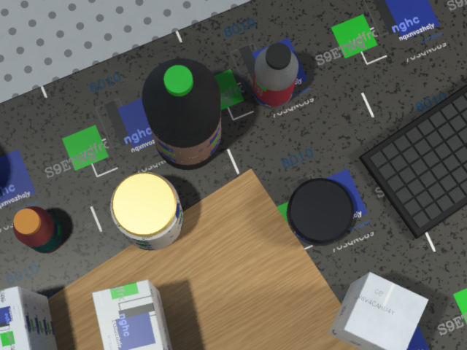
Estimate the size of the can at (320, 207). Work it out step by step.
Actual size ≈ 8.6 cm
Edges: (320, 178), (320, 245)
Apparent size = 245 − 178 = 67 px
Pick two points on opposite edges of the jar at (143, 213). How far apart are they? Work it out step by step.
Actual size ≈ 7.9 cm
Edges: (120, 229), (176, 192)
Apparent size = √((176 − 120)² + (229 − 192)²) = 67 px
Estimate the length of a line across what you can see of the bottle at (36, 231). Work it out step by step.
Actual size ≈ 4.5 cm
Edges: (27, 245), (48, 214)
Apparent size = √((48 − 27)² + (245 − 214)²) = 37 px
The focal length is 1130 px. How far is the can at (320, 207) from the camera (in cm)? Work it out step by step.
Depth = focal length × actual size ÷ apparent size = 1130 × 8.6 ÷ 67 = 145.0 cm
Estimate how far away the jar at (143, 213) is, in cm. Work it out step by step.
Depth = focal length × actual size ÷ apparent size = 1130 × 7.9 ÷ 67 = 133.2 cm
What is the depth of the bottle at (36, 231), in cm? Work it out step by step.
Depth = focal length × actual size ÷ apparent size = 1130 × 4.5 ÷ 37 = 137.4 cm
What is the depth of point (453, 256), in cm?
146.2
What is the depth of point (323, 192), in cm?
143.8
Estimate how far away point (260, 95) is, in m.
1.440
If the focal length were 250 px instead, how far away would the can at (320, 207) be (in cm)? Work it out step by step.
Depth = focal length × actual size ÷ apparent size = 250 × 8.6 ÷ 67 = 32.1 cm
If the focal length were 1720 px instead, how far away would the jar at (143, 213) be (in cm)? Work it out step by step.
Depth = focal length × actual size ÷ apparent size = 1720 × 7.9 ÷ 67 = 202.8 cm
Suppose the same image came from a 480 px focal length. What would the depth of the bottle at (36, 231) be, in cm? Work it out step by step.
Depth = focal length × actual size ÷ apparent size = 480 × 4.5 ÷ 37 = 58.4 cm
